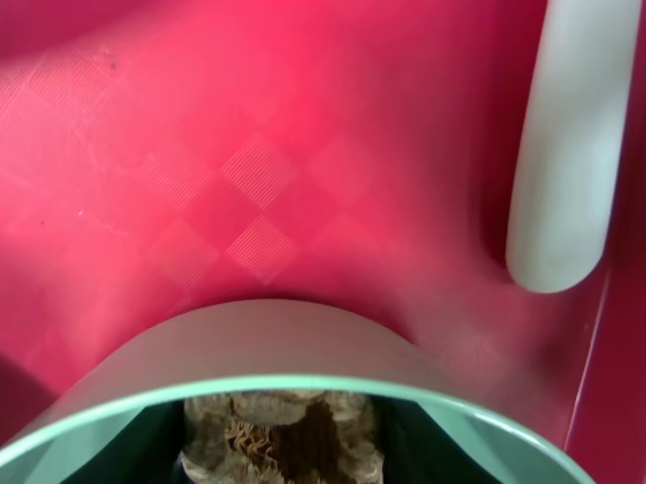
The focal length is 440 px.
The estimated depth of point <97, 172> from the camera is 8 cm.
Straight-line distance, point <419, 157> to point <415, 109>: 1 cm.
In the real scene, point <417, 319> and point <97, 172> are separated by 8 cm, point to point.
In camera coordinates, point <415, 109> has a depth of 9 cm.
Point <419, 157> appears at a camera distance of 9 cm.
